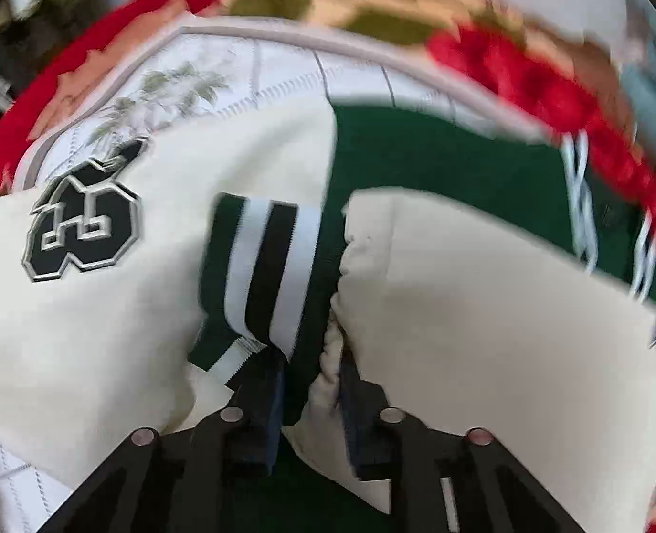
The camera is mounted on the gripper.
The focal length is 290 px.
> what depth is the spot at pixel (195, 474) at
I'd say 4.8 cm.
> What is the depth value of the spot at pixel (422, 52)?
That's 23.1 cm.
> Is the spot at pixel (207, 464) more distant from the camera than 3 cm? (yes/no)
Yes
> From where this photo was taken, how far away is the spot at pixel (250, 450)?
6.4 cm or so.
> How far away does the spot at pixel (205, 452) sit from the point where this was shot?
Estimated at 5.6 cm.
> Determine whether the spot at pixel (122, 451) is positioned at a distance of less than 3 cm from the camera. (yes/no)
No
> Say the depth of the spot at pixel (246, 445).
I'd estimate 6.5 cm.
